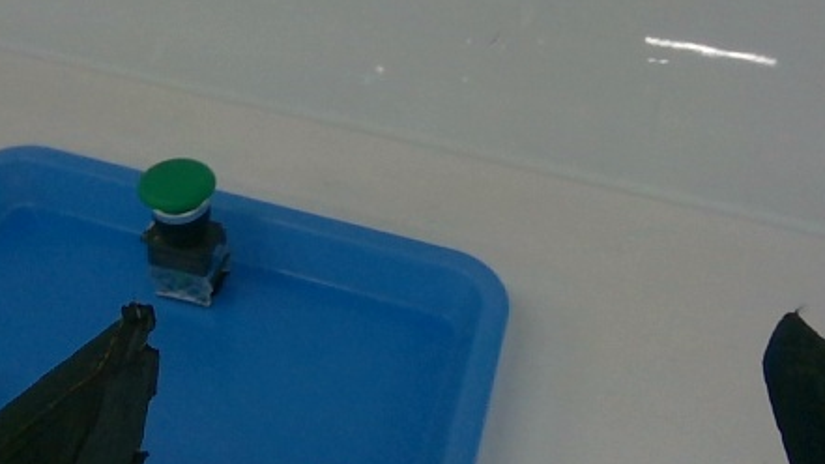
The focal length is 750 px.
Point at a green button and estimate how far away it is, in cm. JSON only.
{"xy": [174, 186], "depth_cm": 36.6}
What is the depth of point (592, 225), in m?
0.479
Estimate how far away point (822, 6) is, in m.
0.469
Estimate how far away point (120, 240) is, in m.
0.440
